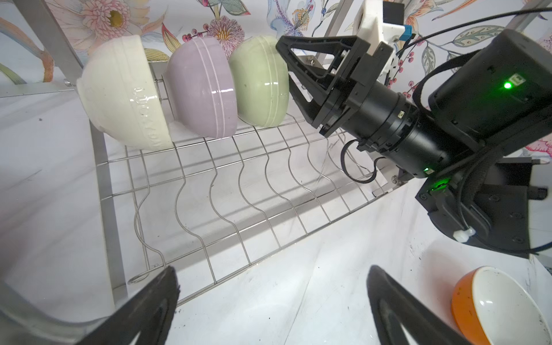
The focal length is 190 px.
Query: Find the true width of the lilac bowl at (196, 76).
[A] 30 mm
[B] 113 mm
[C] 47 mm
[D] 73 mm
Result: D
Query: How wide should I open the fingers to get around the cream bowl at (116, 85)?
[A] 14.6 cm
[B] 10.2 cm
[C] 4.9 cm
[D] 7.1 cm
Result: D
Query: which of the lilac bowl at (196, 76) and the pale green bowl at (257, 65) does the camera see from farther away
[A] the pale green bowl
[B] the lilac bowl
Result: A
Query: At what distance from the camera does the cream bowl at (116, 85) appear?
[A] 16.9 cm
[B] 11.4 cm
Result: A
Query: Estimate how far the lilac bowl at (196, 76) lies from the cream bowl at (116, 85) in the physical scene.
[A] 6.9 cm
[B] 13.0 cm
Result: A
